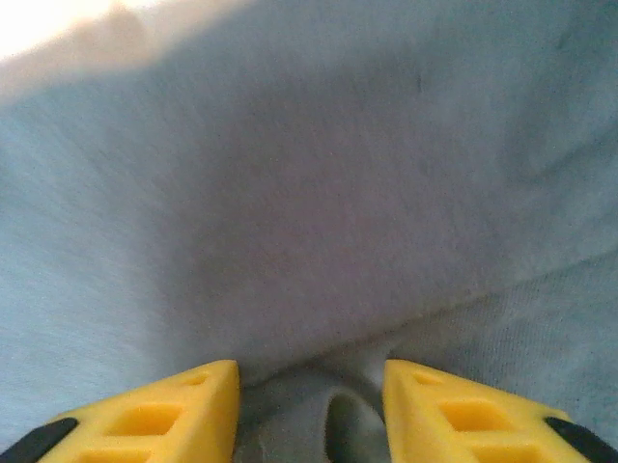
From this vantage point, how far off is the surface at 587,285? Tell me briefly.
Answer:
8.6 cm.
Let me know whether the surface at 318,177 is farther from the camera than 4.6 cm.
Answer:
Yes
From the camera, how far is the surface at 91,189? Answer in a sentence.
Answer:
That's 10.2 cm.
So how far away from us is the surface at 28,39 in this picture? Tell me briefly.
Answer:
Maybe 9.7 cm.
Depth-wise, the surface at 552,247 or the surface at 36,295: which comes first? Answer in a sentence.
Answer:
I'd say the surface at 552,247.
